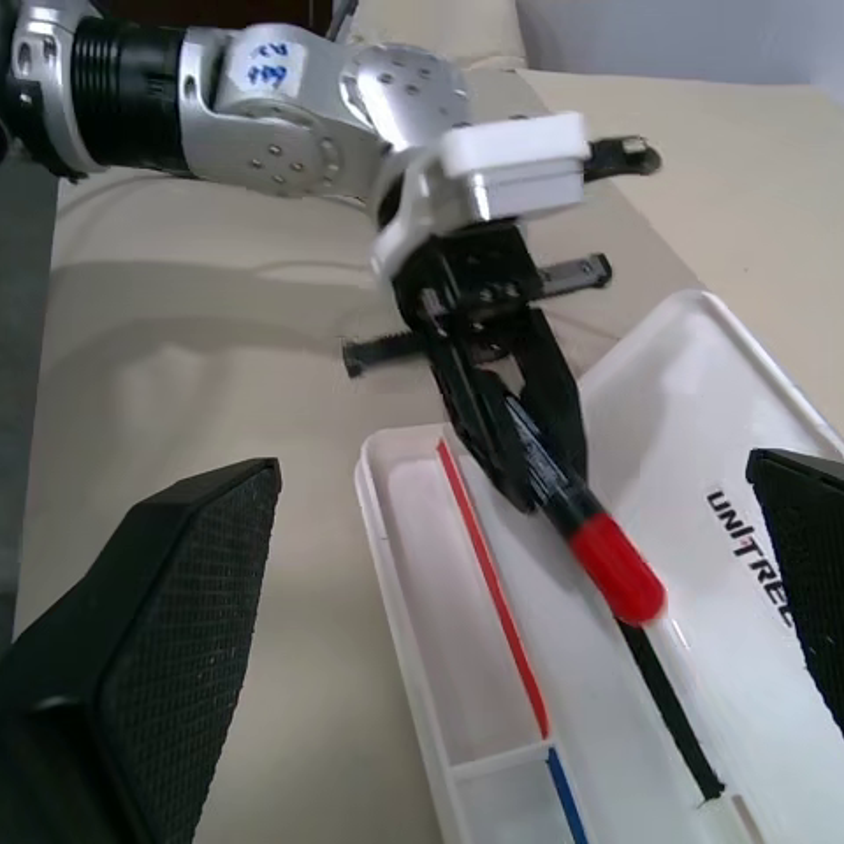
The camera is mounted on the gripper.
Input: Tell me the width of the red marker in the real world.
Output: Around 1.6 cm
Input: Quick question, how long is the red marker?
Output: Around 7.8 cm
